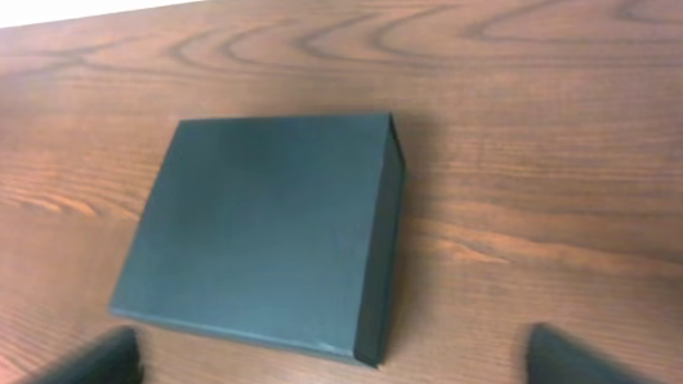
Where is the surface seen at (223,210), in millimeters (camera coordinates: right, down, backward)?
(-92, 15, -324)

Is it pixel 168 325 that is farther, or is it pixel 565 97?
pixel 565 97

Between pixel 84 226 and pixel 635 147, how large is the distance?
1.857 feet

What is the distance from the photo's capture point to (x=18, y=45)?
73.5cm

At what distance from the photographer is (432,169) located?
387 millimetres

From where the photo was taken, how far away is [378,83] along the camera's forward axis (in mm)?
451

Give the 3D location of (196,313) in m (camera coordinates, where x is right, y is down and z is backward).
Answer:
(-0.102, 0.086, -0.289)

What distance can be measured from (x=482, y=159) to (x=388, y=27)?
0.204 m

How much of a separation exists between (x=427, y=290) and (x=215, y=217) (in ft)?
0.587

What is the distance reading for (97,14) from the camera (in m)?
0.699

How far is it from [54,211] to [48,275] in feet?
0.282

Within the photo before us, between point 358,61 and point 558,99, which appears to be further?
point 358,61

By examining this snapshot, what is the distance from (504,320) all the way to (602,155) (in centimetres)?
16.0

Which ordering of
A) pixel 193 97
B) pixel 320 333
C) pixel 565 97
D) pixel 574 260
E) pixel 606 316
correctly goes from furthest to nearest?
pixel 193 97
pixel 565 97
pixel 574 260
pixel 606 316
pixel 320 333

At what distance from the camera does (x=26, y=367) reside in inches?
16.35

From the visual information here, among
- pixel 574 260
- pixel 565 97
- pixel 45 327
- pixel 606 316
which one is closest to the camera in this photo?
pixel 606 316

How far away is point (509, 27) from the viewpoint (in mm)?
435

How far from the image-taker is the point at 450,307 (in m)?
0.328

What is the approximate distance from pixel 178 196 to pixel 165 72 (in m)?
0.300

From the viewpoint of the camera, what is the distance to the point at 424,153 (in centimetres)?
39.7

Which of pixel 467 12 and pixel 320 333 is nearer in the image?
pixel 320 333

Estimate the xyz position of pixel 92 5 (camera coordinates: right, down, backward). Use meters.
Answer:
(-0.425, -0.317, -0.699)

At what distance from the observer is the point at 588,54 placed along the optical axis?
39.6 centimetres
